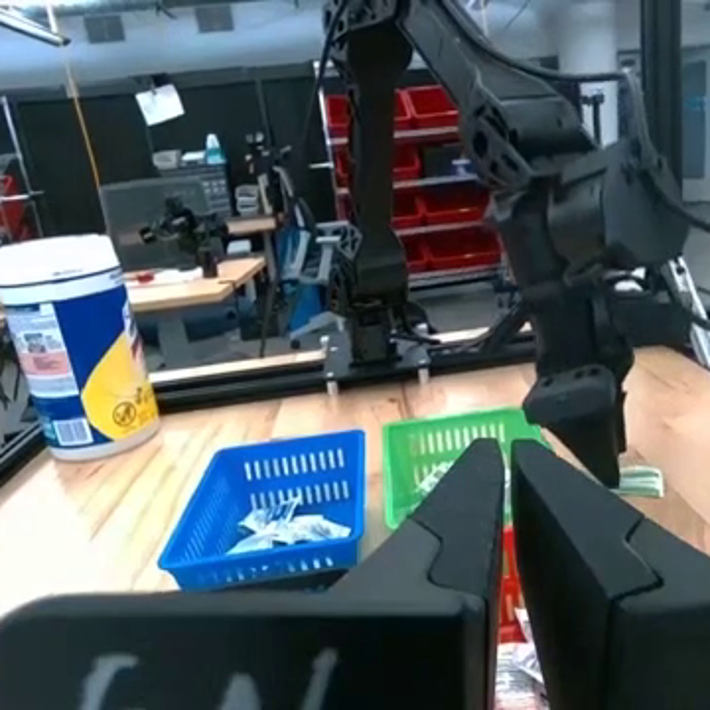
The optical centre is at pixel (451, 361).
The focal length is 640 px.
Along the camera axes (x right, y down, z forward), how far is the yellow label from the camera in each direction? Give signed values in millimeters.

(-316, 34, 605)

